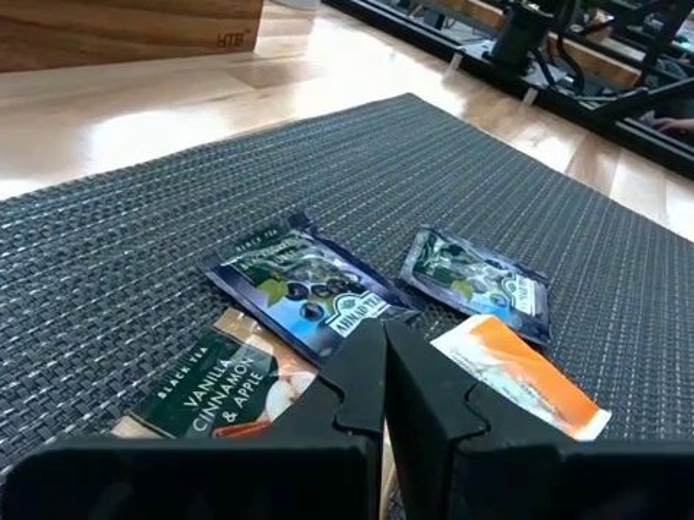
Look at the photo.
[request] please estimate depth for the surface at <665, 282>
[reply] 33.1 cm
[request] Which has the larger depth value, the surface at <344, 114> or the surface at <670, 304>?
[reply] the surface at <344, 114>
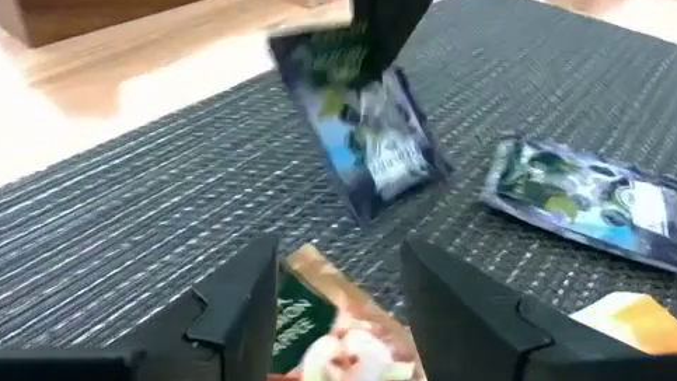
[request] please estimate depth for the surface at <435, 182>
[reply] 20.1 cm
[request] Which has the larger depth value, the surface at <222, 279> or the surface at <587, 188>?
[reply] the surface at <587, 188>
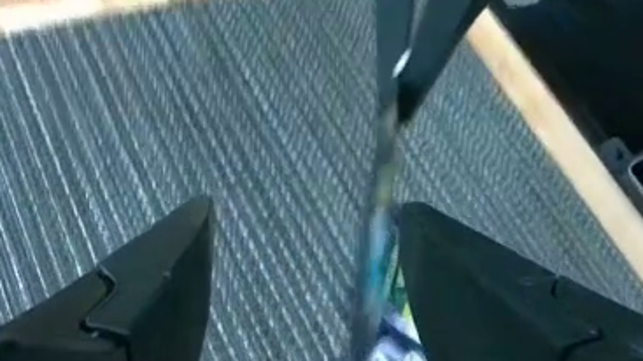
[request] please estimate depth for the surface at <619, 153>
[reply] 38.1 cm
[request] Which has the larger depth value, the surface at <200, 184> or the surface at <526, 42>?
[reply] the surface at <526, 42>
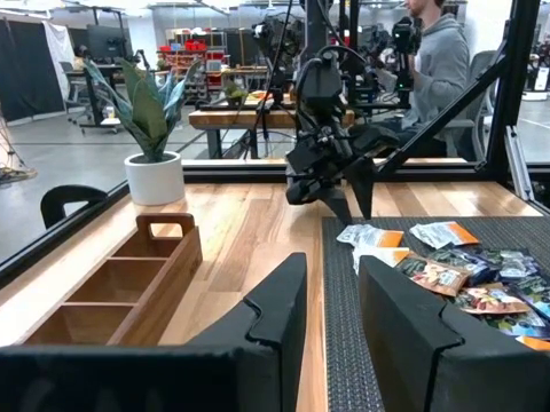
[request] please estimate depth for the surface at <211, 261>
[reply] 48.6 cm
[request] Which has the larger depth value, the surface at <12, 198> or the surface at <308, 367>?
[reply] the surface at <12, 198>
